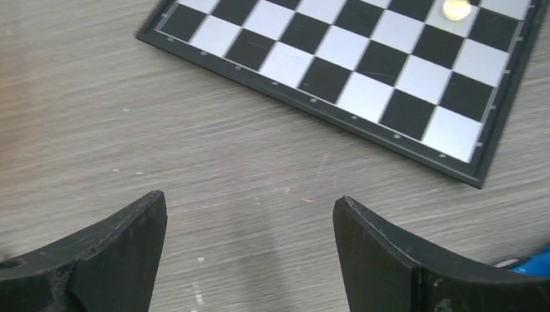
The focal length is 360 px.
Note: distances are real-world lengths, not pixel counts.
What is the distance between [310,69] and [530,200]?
198mm

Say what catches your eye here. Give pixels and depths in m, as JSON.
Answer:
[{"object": "pale pawn", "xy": [458, 5], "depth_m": 0.313}]

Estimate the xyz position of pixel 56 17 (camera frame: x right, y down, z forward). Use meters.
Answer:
(-0.228, -0.145, 0.364)

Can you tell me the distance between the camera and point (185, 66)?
0.335 meters

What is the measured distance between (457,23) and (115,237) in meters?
0.324

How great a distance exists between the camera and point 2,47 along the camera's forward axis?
35.3 centimetres

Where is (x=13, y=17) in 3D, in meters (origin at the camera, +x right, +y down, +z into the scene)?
(-0.278, -0.147, 0.367)

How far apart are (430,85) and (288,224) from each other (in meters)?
0.159

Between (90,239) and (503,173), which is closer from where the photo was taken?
(90,239)

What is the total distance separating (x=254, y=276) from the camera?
26.7cm

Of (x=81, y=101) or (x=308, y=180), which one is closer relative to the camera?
(x=308, y=180)

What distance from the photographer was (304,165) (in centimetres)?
29.7

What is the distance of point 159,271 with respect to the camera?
0.270 m

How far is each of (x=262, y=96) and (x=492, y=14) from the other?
20.8 cm

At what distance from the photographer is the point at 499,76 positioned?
0.295 metres

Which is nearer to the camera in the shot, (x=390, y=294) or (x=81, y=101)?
(x=390, y=294)

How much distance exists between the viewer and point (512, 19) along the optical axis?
1.028ft

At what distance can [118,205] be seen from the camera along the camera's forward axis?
11.41 inches
